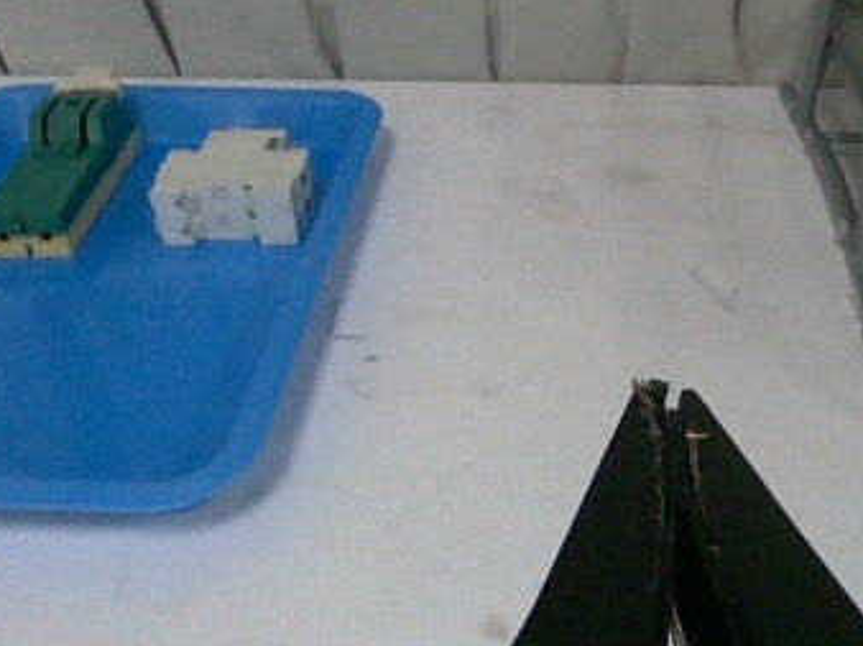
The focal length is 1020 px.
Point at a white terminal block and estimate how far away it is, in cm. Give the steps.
Location: (238, 185)
Edge pixels: (154, 186), (310, 186)
Span in pixels = 310 - 154 = 156 px
Physical span ≈ 8.2 cm
Distance from the camera = focal length * physical span / span in pixels = 1020 * 8.2 / 156 = 53.6 cm
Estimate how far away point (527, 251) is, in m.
0.56
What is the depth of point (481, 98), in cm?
72.0
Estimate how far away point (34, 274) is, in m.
0.53
